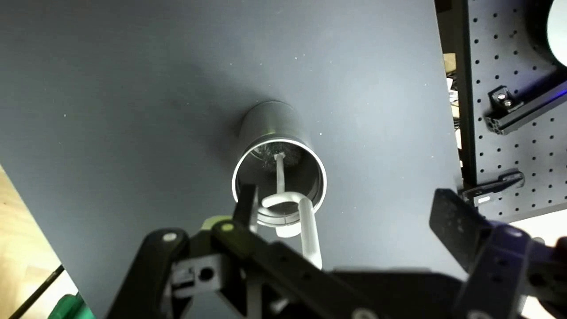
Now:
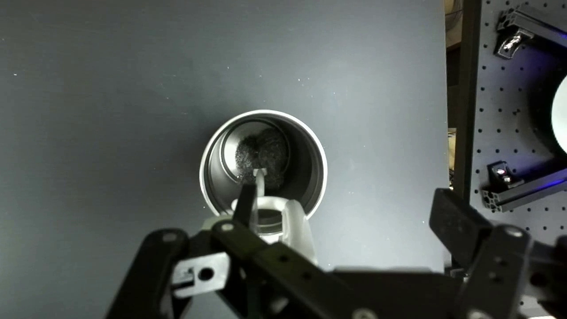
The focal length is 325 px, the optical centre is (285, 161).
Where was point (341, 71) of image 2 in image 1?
[333, 39]
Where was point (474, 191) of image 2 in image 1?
[477, 119]
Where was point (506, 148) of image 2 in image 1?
[506, 71]
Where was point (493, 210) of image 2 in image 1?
[498, 133]
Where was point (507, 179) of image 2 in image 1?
[508, 103]
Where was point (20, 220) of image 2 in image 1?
[107, 224]
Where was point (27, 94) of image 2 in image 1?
[78, 128]
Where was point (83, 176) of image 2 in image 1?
[141, 182]
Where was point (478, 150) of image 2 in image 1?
[477, 81]
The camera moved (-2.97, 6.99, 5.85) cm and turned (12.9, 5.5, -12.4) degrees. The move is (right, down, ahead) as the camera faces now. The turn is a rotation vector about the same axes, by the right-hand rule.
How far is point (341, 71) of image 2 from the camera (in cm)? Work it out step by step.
Same point in image 1: (333, 39)
Lens distortion: small
Corrected for the turn = (333, 39) rotated by (-12.9, -5.5, 12.4) degrees = (316, 126)
Shift in y = 126 - 71 = 55 px
Pixels from centre = 126 - 161 = -35 px
Depth = (focal length * move down - pixels from centre * move ahead) / shift = (325 * 6.99 - (-35) * 5.85) / 55 = (2271.75 - (-204.75)) / 55 = 2476.5 / 55 = 45.0 cm
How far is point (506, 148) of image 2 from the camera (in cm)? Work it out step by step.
Same point in image 1: (506, 71)
Lens distortion: small
Corrected for the turn = (506, 71) rotated by (-12.9, -5.5, 12.4) degrees = (465, 191)
Shift in y = 191 - 148 = 43 px
Pixels from centre = 191 - 161 = 30 px
Depth = (focal length * move down - pixels from centre * move ahead) / shift = (325 * 6.99 - 30 * 5.85) / 43 = (2271.75 - 175.5) / 43 = 2096.25 / 43 = 48.8 cm
